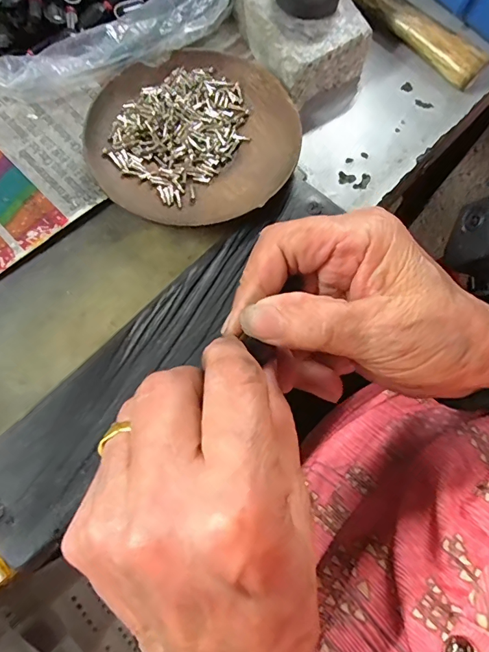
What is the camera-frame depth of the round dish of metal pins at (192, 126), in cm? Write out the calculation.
Edges: (82, 137), (301, 137)
Physical size across the view ≈ 12.3 cm
Apparent size = 301 − 82 = 219 px
Focal length ≈ 420 px
Distance = focal length × physical size / apparent size = 420 × 12.3 / 219 = 23.6 cm
